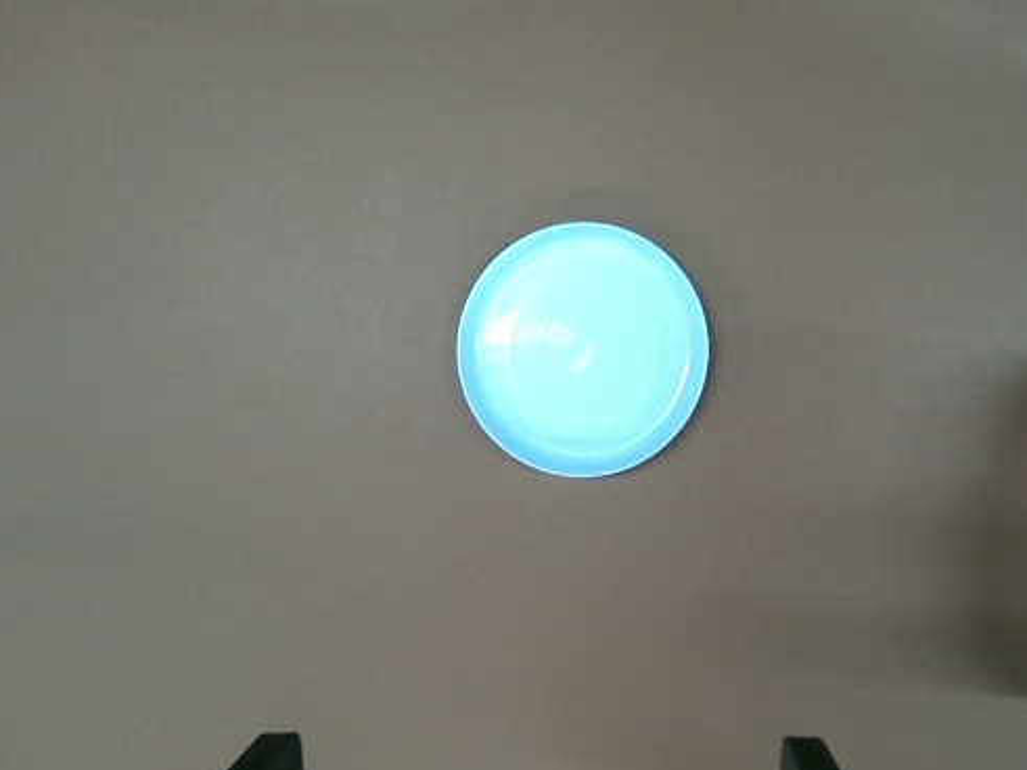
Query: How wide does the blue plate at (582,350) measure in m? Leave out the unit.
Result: 0.184
